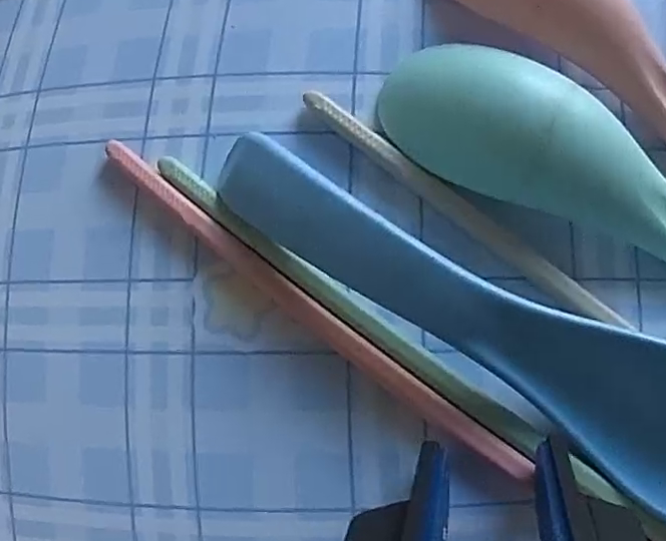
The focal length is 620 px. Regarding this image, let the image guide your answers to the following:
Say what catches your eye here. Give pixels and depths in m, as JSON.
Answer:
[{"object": "pink spoon", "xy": [591, 30], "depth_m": 0.130}, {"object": "blue spoon", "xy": [490, 331], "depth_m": 0.122}, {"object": "green spoon", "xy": [591, 180], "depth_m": 0.123}]

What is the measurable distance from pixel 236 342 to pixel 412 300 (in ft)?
0.133

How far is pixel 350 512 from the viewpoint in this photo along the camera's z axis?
0.418 ft

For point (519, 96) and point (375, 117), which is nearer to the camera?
point (519, 96)

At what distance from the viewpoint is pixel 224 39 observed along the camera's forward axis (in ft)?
0.493

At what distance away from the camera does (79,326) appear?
0.454 ft

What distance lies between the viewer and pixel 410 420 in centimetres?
13.0

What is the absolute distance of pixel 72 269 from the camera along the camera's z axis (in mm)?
141

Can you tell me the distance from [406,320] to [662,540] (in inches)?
3.15

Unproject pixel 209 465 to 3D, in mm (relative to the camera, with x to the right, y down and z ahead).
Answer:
(-29, 42, 131)

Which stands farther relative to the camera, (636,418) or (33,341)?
(33,341)

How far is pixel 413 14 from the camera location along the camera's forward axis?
149 millimetres

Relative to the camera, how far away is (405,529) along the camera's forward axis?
0.085m

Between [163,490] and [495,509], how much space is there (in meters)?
0.075

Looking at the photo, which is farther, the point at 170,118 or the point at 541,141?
the point at 170,118

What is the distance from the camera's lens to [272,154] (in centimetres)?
12.8

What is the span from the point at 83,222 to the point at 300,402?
6.8 centimetres

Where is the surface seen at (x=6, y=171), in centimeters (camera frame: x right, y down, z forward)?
(-8.8, -2.7, 14.7)
